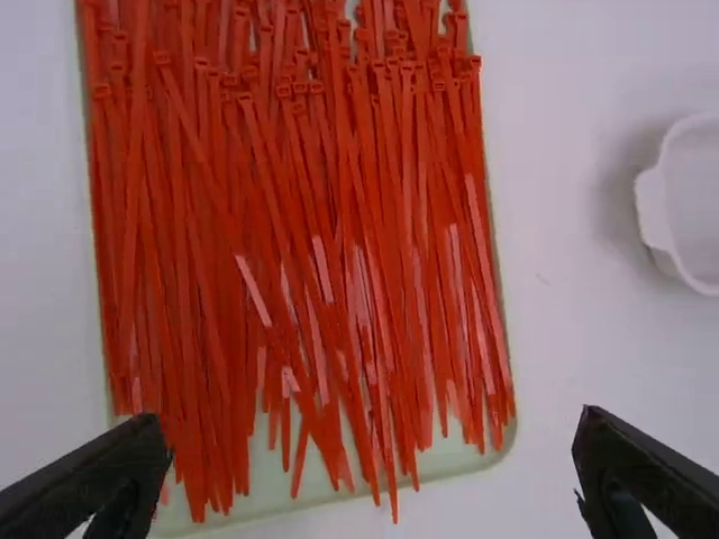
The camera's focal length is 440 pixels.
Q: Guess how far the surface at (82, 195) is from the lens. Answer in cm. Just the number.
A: 26.3
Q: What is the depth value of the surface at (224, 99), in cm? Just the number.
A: 27.6
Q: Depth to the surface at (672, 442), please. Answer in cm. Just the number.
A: 35.7
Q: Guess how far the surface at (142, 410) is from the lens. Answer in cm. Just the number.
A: 26.0
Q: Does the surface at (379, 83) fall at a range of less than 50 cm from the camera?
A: yes
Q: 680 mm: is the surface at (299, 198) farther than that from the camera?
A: no
